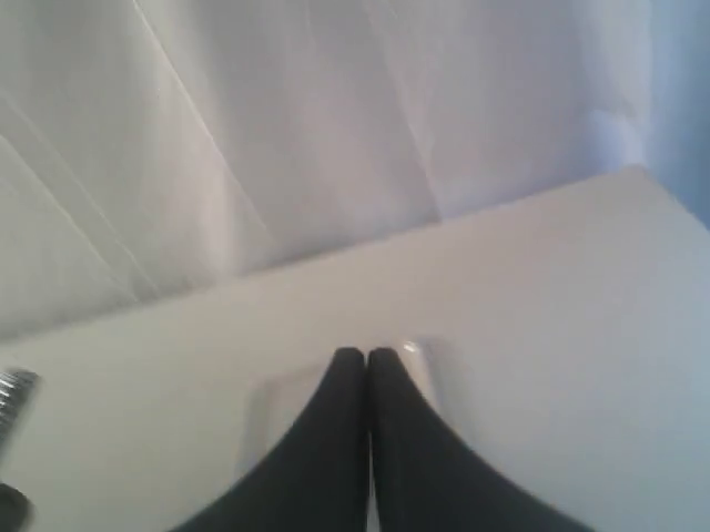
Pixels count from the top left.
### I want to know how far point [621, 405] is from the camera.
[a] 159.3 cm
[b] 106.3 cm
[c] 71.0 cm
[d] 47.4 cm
d

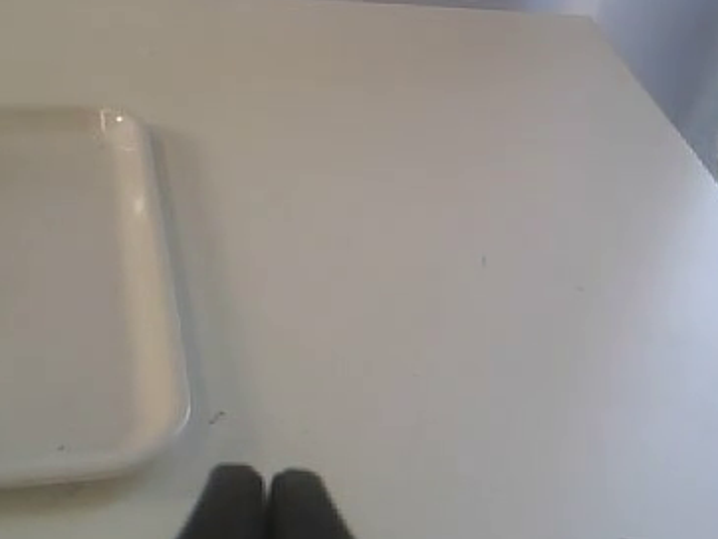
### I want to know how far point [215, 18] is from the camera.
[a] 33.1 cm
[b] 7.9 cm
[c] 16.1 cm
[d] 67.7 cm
d

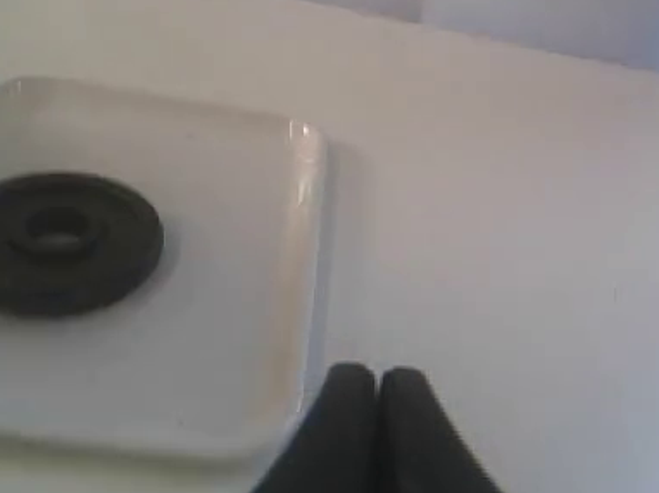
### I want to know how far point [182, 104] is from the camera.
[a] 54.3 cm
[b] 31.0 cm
a

